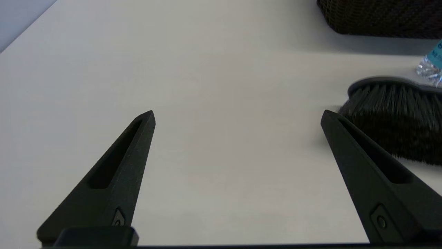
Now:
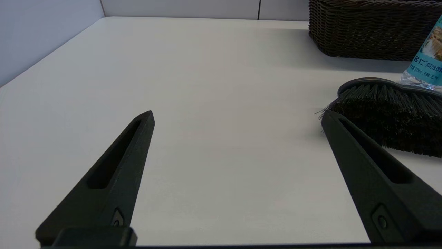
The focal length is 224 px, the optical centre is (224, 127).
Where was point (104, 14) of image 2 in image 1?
out of view
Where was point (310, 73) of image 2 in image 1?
[317, 58]
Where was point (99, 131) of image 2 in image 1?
[86, 144]
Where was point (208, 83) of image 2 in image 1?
[203, 75]
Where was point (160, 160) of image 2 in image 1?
[154, 180]
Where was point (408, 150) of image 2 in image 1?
[420, 160]
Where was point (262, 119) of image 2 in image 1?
[264, 123]
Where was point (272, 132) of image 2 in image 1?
[275, 141]
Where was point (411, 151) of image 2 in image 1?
[423, 161]
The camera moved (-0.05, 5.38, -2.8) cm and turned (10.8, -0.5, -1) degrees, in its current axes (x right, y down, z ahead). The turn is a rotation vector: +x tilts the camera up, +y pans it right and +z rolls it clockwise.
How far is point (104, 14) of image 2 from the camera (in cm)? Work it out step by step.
Match in image 1: out of view, so can't triangulate
Estimated depth ≈ 58.0 cm
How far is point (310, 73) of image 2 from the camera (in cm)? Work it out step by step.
Match in image 1: (317, 58)
Lens distortion: small
With the camera's turn undone = (317, 58) rotated by (-10.8, 0.5, 1) degrees = (317, 104)
Shift in y = 104 − 73 = 31 px
Pixels from centre = 104 − 127 = -23 px
Depth = (focal length × move down − pixels from centre × move ahead) / shift = (224 × 5.38 − (-23) × (-2.8)) / 31 = (1205.12 − 64.4) / 31 = 1140.72 / 31 = 36.8 cm
